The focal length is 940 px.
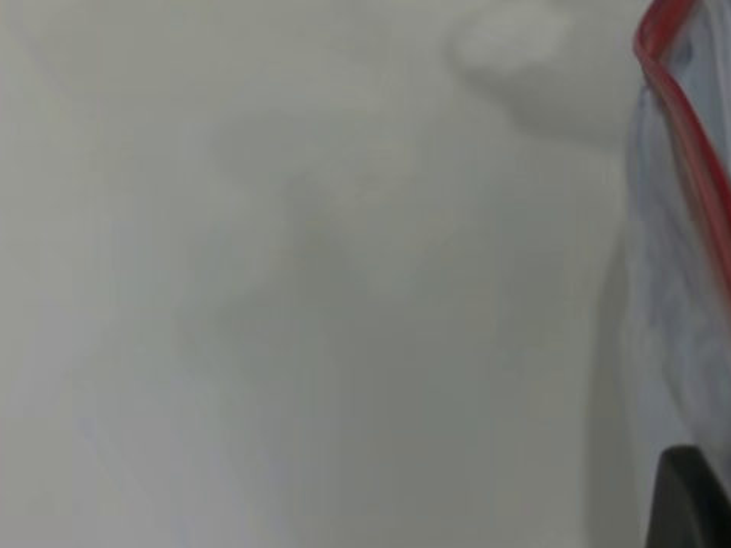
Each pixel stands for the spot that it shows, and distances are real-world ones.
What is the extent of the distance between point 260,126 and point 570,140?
0.145 m

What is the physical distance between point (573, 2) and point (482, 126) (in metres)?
0.069

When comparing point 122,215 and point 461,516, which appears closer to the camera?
point 461,516

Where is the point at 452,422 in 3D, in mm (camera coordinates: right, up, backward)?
(34, -58, -362)

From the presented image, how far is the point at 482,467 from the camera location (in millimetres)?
350

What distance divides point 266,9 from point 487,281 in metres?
0.189

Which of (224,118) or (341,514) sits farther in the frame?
(224,118)

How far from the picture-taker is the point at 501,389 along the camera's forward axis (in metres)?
0.363

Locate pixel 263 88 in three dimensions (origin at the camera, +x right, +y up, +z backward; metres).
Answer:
(-0.049, 0.089, -0.455)

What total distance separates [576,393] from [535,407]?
0.016m

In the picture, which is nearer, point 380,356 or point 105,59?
point 380,356

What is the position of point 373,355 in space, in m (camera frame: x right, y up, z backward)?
(0.003, -0.033, -0.384)

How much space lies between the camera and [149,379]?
0.407 meters

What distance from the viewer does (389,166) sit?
419 mm

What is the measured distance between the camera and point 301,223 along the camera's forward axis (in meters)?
0.419

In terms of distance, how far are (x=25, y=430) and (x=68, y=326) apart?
5.1cm

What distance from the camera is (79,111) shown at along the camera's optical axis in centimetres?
47.8

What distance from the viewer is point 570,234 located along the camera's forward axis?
381 millimetres

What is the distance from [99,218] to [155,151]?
0.042 metres

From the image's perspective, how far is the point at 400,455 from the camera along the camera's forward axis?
0.361 metres

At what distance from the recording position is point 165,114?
0.465 m
